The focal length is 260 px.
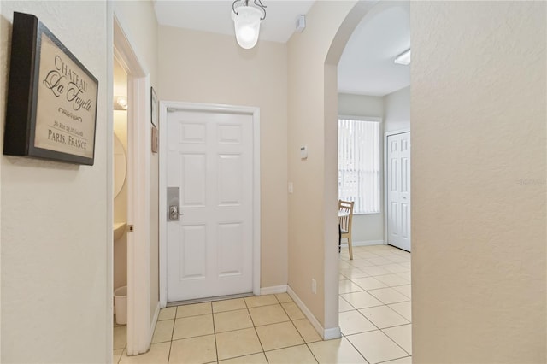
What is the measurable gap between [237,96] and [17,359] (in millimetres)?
2582

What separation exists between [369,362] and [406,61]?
10.9 feet

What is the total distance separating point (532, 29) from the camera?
727 millimetres

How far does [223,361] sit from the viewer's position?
1.82 meters

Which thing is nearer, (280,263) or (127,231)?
(127,231)

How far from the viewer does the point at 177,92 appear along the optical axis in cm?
263

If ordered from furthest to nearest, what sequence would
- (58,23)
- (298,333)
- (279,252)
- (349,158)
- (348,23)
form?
(349,158), (279,252), (298,333), (348,23), (58,23)

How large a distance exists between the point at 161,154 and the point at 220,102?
2.69ft

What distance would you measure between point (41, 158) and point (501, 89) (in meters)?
1.30

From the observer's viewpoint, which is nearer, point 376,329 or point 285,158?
point 376,329

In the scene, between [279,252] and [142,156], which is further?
[279,252]

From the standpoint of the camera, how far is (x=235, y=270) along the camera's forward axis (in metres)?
2.84

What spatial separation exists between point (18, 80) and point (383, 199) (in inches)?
204

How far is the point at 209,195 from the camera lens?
2764 millimetres

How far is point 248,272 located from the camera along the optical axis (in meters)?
2.87

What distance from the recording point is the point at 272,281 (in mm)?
2887

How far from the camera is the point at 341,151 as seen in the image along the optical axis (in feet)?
15.5

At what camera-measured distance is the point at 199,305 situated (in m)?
2.63

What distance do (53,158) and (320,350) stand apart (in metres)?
2.05

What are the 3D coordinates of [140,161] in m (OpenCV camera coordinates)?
(-0.98, -0.15, 1.90)

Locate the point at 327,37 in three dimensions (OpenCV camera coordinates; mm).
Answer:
(426, -1136, 2020)

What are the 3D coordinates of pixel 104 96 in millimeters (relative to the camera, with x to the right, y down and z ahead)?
(-687, -349, 1048)

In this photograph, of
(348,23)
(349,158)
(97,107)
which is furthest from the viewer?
(349,158)
